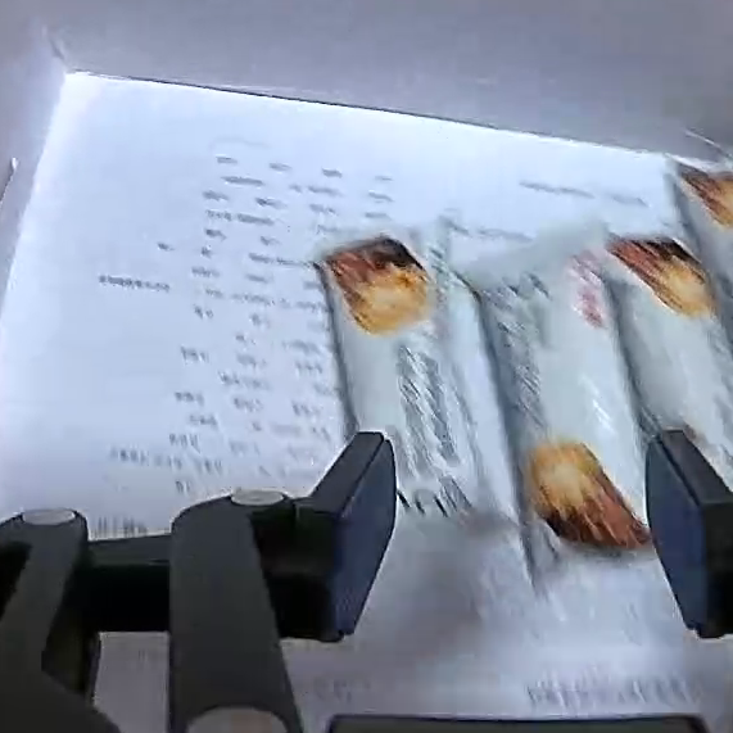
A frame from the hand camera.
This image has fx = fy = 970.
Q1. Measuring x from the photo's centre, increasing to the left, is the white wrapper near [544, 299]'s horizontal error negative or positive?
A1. negative

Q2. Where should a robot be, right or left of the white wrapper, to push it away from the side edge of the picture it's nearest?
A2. right

